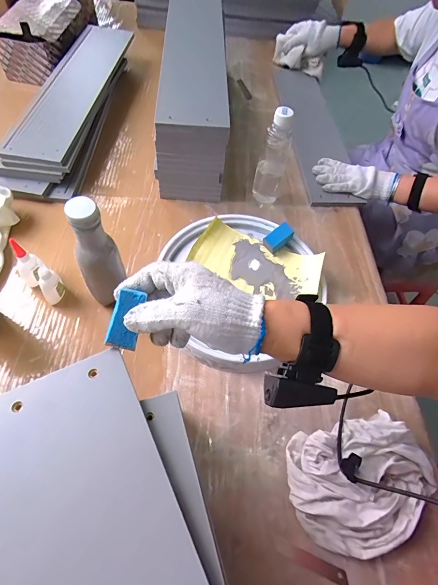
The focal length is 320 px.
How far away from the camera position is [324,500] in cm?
40.3

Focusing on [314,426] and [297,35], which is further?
[297,35]

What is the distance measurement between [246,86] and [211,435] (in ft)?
3.267

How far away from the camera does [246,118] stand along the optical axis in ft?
2.891

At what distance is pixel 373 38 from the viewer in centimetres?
104.8

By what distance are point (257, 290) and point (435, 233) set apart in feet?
1.920

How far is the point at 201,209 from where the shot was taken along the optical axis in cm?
69.5

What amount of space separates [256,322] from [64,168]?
55.7 cm

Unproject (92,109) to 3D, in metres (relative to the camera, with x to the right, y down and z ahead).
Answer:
(-0.292, -0.421, 0.748)

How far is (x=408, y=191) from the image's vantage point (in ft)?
2.283

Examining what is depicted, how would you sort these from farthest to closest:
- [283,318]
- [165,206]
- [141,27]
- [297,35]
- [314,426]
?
[141,27] > [297,35] > [165,206] > [314,426] > [283,318]

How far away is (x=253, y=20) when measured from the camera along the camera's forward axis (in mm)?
1079

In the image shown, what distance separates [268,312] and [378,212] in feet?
2.213

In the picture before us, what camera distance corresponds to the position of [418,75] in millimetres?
795

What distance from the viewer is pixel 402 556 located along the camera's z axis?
0.410 meters

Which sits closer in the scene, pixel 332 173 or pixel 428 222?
pixel 332 173

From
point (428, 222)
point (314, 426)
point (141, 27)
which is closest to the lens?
point (314, 426)

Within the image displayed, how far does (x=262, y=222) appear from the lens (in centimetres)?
63.7

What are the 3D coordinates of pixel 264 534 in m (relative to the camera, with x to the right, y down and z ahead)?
(0.056, 0.300, 0.403)

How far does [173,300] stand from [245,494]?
0.981ft

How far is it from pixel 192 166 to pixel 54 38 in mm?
572

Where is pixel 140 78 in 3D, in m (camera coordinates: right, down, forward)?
(-0.241, -0.656, 0.997)

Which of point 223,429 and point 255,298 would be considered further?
point 223,429
